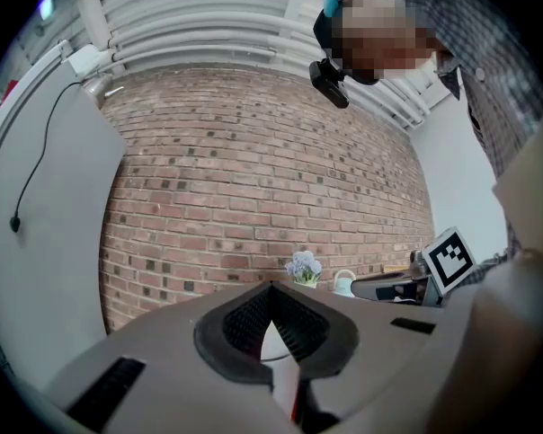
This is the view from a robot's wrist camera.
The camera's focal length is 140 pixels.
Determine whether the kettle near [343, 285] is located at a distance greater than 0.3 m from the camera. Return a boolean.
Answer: true
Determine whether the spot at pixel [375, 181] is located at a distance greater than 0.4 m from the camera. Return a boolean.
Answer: true
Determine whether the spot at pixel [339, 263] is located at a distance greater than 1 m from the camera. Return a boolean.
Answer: false
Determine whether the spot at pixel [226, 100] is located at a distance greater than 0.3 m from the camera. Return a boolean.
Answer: true
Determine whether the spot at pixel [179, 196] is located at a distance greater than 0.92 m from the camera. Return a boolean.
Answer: false
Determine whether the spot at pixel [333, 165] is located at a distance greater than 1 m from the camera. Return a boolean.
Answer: false
